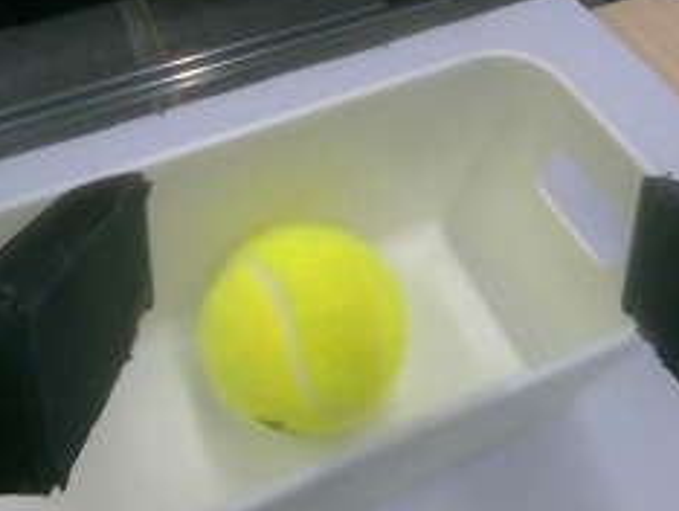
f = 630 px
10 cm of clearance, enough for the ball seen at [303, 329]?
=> yes
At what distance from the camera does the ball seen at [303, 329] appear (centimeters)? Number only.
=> 19.0
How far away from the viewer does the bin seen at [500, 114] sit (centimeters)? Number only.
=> 22.0
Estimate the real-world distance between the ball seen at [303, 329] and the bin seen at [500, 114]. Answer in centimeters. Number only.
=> 10.0
